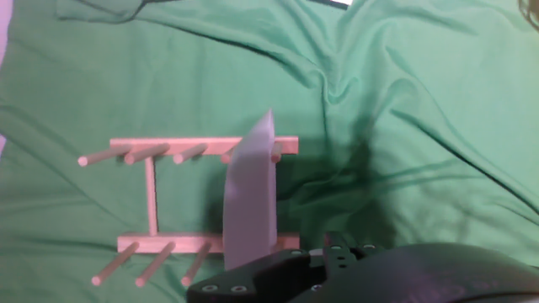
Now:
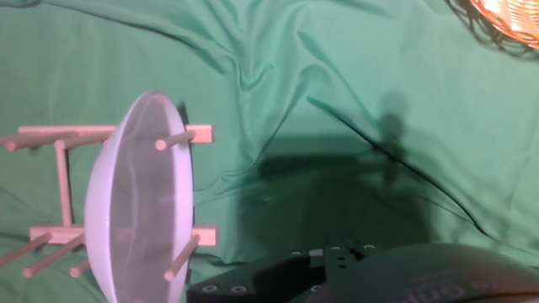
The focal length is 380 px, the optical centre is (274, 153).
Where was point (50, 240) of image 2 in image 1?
[137, 249]
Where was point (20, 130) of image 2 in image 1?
[112, 142]
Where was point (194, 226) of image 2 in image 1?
[278, 235]
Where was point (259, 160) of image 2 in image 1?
[344, 169]
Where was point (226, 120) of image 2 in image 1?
[312, 132]
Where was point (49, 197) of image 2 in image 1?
[135, 207]
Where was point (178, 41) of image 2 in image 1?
[267, 56]
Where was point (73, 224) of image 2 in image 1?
[158, 233]
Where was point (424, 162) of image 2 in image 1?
[504, 171]
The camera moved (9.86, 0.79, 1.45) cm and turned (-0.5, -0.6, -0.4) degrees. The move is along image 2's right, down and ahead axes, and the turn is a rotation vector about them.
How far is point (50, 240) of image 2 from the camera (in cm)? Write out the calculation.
Match in image 1: (137, 249)
Lens distortion: small
With the camera's turn undone = (137, 249) rotated by (0.5, 0.6, 0.4) degrees = (141, 244)
Disparity in x = 141 - 50 = 91 px
Pixels from centre = 141 - 274 = -133 px
Depth = (focal length × move right - pixels from centre × move ahead) / disparity = (380 × 9.86 - (-133) × 1.45) / 91 = (3746.8 - (-192.85)) / 91 = 3939.65 / 91 = 43.3 cm
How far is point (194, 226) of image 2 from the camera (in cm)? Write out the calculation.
Match in image 1: (278, 235)
Lens distortion: small
With the camera's turn undone = (278, 235) rotated by (0.5, 0.6, 0.4) degrees = (281, 232)
Disparity in x = 281 - 194 = 87 px
Pixels from centre = 281 - 274 = 7 px
Depth = (focal length × move right - pixels from centre × move ahead) / disparity = (380 × 9.86 - 7 × 1.45) / 87 = (3746.8 - 10.15) / 87 = 3736.65 / 87 = 43.0 cm
